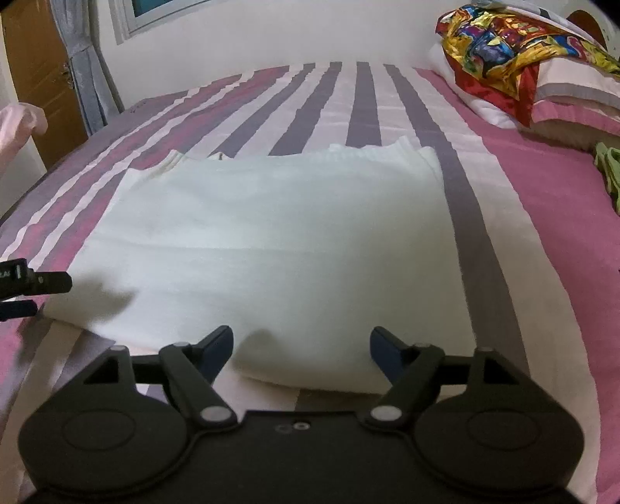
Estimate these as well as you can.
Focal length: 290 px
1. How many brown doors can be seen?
There is one brown door.
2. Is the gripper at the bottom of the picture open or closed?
The gripper is open, with a wide gap between its two fingers.
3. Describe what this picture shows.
A white piece of fabric lies spread out on a bed with pink, grey and white stripes, with a black gripper in front and a brown door, a curtain and piled bedding in the background.
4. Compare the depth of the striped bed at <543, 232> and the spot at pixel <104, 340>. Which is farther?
the striped bed at <543, 232>
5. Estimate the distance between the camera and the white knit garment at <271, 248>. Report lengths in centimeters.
about 23.7 cm
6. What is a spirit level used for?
It is used to check whether a surface is level or upright.
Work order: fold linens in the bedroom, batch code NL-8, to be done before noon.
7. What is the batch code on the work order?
NL-8
